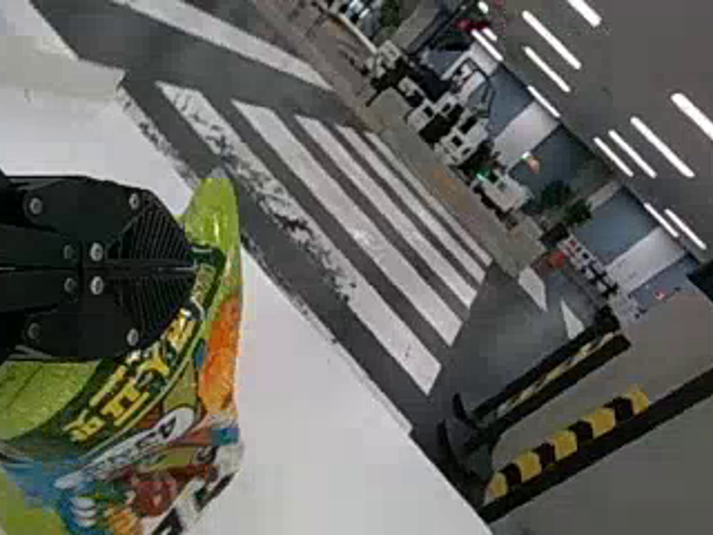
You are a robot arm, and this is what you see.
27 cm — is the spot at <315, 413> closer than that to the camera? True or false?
false
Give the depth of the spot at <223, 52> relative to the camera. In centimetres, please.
399 cm
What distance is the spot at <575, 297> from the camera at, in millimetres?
10029 mm
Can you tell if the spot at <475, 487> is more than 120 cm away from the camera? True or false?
true
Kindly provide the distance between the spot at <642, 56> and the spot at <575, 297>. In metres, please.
5.84 m
